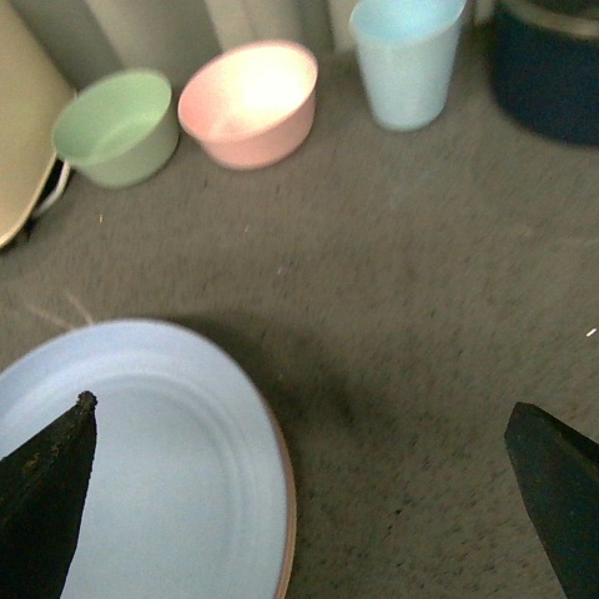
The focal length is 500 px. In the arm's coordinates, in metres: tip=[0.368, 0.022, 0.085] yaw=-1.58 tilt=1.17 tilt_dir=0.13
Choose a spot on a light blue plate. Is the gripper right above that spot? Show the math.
Light blue plate: pixel (119, 463)
Spot straight below the gripper: (384, 560)
Error right in the picture ≈ -0.145 m
Error up in the picture ≈ 0.054 m
Picture right, in the arm's axes = (cos(yaw), sin(yaw)) = (cos(-1.58), sin(-1.58)) = (-0.009, -1.000)
Picture up, in the arm's axes = (-sin(yaw), cos(yaw)) = (1.000, -0.009)
Move = error right * picture right + error up * picture up = -0.145 * (-0.009, -1.000) + 0.054 * (1.000, -0.009) = (0.055, 0.145) m
Target = tip + move = (0.368, 0.022) + (0.055, 0.145) = (0.423, 0.167) m
Length of the move = sqrt(0.055^2 + 0.145^2) = 0.155 m
Lined up (within 0.02 m)? 0.155 >= 0.02, so no
